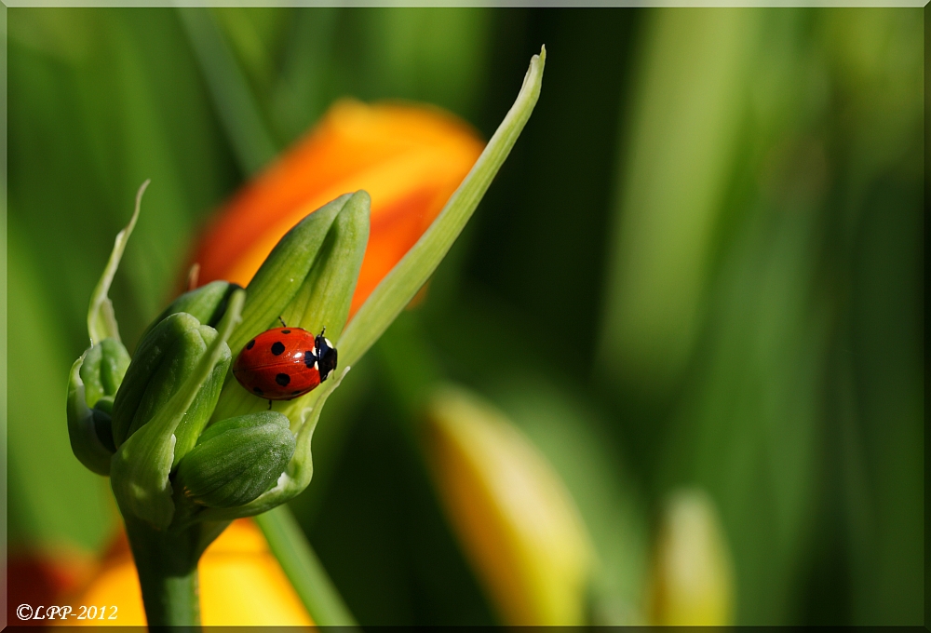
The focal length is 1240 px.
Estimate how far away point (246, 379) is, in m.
0.084
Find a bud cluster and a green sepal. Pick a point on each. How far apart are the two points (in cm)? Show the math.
Bud cluster: pixel (194, 391), depth ≈ 7.6 cm
Green sepal: pixel (440, 226), depth ≈ 8.1 cm
Difference across the image ≈ 1.8 cm
Depth difference = 8.1 - 7.6 = 0.5 cm
Distance = √(difference across the image² + depth difference²) = √(1.8² + 0.5²) = 1.9 cm
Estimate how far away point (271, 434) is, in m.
0.079
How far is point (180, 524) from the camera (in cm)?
8.2
